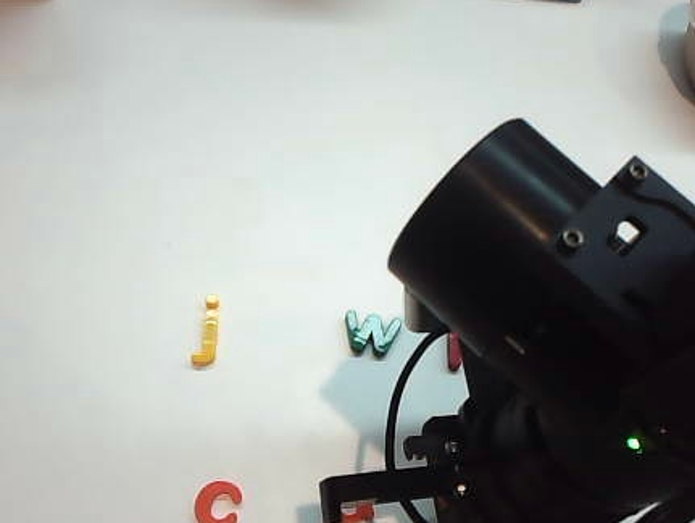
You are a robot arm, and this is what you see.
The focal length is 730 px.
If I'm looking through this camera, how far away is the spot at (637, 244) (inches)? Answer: About 7.0 inches.
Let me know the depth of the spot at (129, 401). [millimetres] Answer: About 395 millimetres.
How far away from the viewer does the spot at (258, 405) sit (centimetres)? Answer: About 39.7 centimetres.
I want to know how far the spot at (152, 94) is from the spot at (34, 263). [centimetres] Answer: About 13.8 centimetres.
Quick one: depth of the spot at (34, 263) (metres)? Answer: About 0.431 metres.
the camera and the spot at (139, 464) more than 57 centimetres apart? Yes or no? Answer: No.
